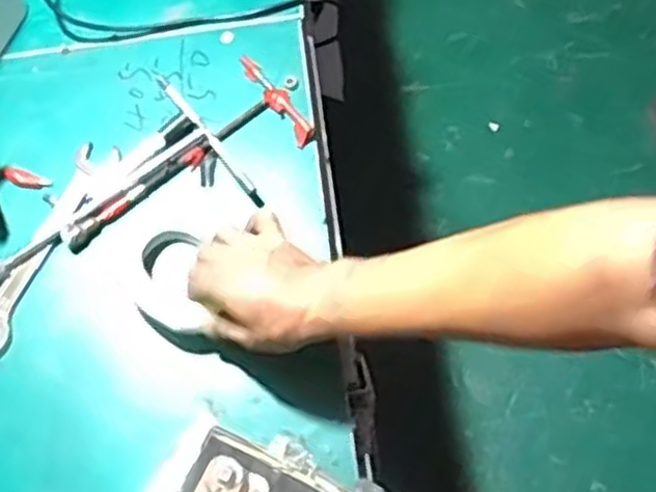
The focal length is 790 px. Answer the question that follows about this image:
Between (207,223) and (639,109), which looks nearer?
(207,223)

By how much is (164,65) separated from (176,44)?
0.102ft

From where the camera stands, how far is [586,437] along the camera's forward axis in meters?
1.401

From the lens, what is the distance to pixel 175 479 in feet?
1.549

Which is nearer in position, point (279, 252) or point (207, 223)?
point (279, 252)

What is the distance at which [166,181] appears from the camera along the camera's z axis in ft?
2.503

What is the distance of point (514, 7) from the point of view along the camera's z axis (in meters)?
1.739

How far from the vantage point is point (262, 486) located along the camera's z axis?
459mm

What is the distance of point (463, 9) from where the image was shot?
1736 mm

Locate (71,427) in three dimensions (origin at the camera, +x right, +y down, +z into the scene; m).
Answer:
(-0.229, 0.159, 0.705)

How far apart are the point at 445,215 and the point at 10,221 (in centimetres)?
97.8

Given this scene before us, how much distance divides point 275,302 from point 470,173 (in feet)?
3.501

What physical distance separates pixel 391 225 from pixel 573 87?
53.9 cm

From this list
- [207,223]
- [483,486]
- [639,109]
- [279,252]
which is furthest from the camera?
[639,109]

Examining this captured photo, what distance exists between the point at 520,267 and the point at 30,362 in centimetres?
46.6

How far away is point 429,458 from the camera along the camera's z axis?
138.7 cm

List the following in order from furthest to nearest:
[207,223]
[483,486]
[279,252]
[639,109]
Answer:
[639,109], [483,486], [207,223], [279,252]

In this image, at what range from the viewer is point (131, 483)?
0.691 metres

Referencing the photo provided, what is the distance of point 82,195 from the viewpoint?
0.754 m

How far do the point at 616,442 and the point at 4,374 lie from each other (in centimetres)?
104.4

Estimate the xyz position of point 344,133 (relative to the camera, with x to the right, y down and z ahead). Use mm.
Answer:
(29, -221, 1523)

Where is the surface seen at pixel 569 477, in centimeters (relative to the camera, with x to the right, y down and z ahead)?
(39.3, 37.5, 138.6)

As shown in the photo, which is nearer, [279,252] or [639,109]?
[279,252]
